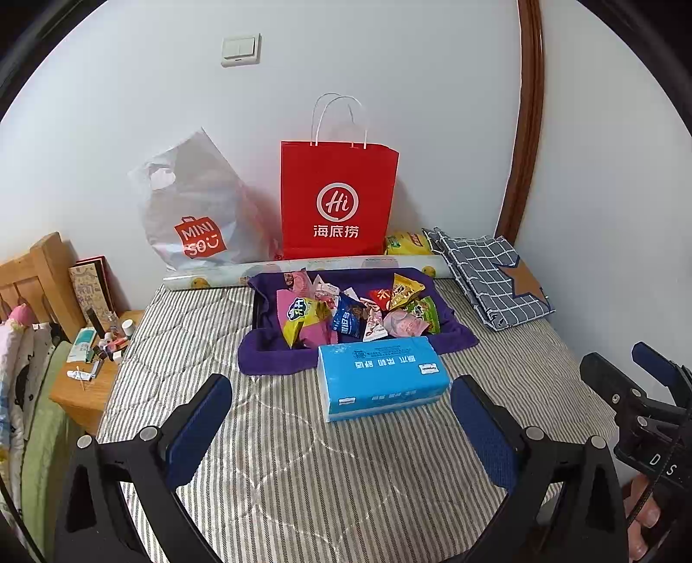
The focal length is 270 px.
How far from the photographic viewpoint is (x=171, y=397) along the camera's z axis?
0.30 metres

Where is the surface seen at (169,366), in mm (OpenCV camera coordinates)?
(-266, 100, 343)

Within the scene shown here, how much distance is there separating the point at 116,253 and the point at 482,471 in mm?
962

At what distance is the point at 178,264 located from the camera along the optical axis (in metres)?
0.48

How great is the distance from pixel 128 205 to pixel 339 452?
743 mm

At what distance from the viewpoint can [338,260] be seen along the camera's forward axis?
0.54m

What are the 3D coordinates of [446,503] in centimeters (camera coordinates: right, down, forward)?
(11.9, 23.0, 22.0)

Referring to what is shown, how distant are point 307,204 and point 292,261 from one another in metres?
0.12

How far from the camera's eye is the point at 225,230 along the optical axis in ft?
1.51

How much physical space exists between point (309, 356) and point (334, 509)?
0.663 ft

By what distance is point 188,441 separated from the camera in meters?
0.07

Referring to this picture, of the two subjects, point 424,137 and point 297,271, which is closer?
point 297,271

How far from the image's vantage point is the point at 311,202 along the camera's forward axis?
1.650ft

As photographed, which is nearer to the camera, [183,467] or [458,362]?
[183,467]

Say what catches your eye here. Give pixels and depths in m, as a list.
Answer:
- yellow-green packet [303, 318]: 0.371 m
- green packet [426, 314]: 0.427 m
- printed roll [317, 265]: 0.525 m
- purple cloth [268, 357]: 0.341 m
- dark blue packet [348, 318]: 0.411 m
- striped bed cover [303, 455]: 0.267 m

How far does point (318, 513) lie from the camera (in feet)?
0.69

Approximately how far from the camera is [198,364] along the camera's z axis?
0.36 metres

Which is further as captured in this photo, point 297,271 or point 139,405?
point 297,271
